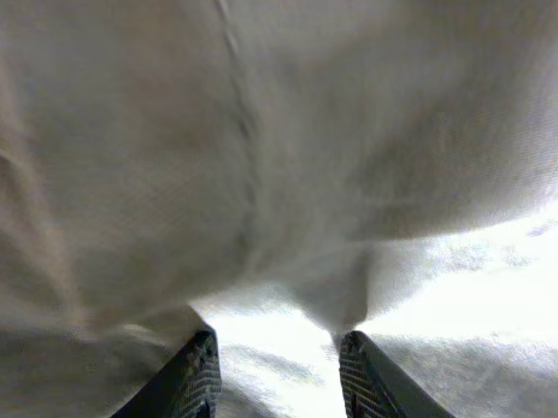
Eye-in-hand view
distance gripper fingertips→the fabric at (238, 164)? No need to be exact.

5 cm

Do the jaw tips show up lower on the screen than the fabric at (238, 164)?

yes

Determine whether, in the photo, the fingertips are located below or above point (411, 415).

above

